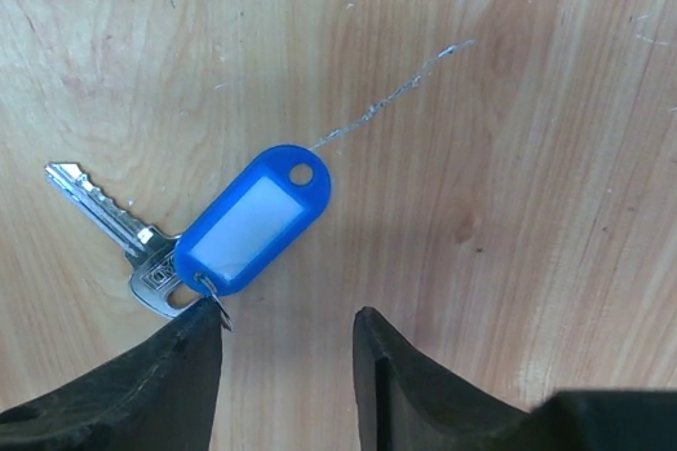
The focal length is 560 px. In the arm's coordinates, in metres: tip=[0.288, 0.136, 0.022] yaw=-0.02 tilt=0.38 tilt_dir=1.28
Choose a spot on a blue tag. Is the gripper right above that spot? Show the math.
Blue tag: at (273, 200)
Spot straight below the gripper: (282, 295)
Offset right in the picture: about -0.002 m
Offset up in the picture: about 0.032 m
Picture right, in the arm's axes = (cos(yaw), sin(yaw)) = (cos(-0.02), sin(-0.02)) = (1.000, -0.020)
Picture up, in the arm's axes = (-sin(yaw), cos(yaw)) = (0.020, 1.000)
Move = offset right * picture right + offset up * picture up = -0.002 * (1.000, -0.020) + 0.032 * (0.020, 1.000) = (-0.001, 0.032) m
Goal = tip + move = (0.288, 0.136) + (-0.001, 0.032) = (0.287, 0.168) m
Length of the move = sqrt((-0.001)^2 + 0.032^2) = 0.032 m
Lined up (within 0.02 m)? 0.032 >= 0.02, so no
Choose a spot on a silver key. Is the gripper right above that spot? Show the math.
Silver key: at (146, 246)
Spot straight below the gripper: (282, 295)
Offset right in the picture: about -0.035 m
Offset up in the picture: about 0.019 m
Picture right, in the arm's axes = (cos(yaw), sin(yaw)) = (cos(-0.02), sin(-0.02)) = (1.000, -0.020)
Picture up, in the arm's axes = (-sin(yaw), cos(yaw)) = (0.020, 1.000)
Move = offset right * picture right + offset up * picture up = -0.035 * (1.000, -0.020) + 0.019 * (0.020, 1.000) = (-0.035, 0.020) m
Goal = tip + move = (0.288, 0.136) + (-0.035, 0.020) = (0.253, 0.156) m
Length of the move = sqrt((-0.035)^2 + 0.020^2) = 0.040 m
Lined up (within 0.02 m)? 0.040 >= 0.02, so no
